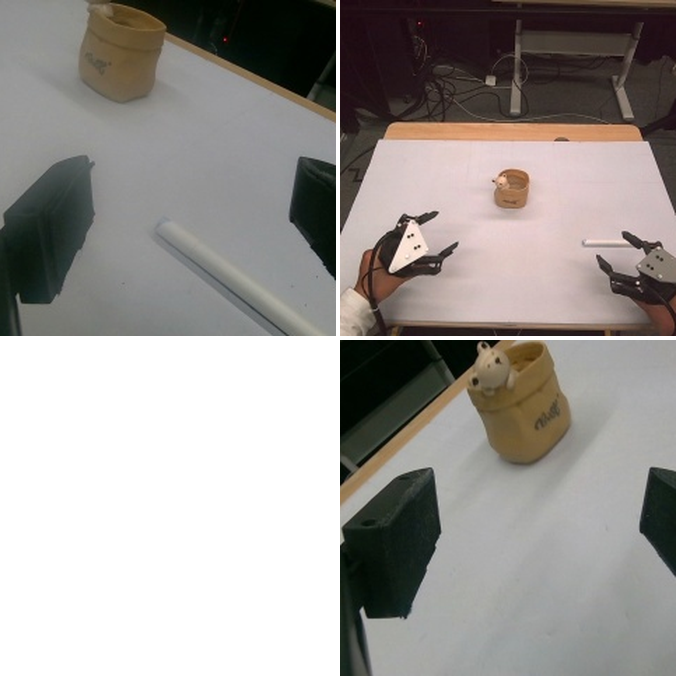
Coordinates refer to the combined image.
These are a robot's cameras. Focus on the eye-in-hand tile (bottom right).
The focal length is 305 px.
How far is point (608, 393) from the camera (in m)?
0.311
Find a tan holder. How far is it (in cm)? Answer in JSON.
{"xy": [522, 399], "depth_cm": 24.6}
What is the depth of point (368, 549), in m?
0.073
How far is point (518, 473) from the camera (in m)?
0.285
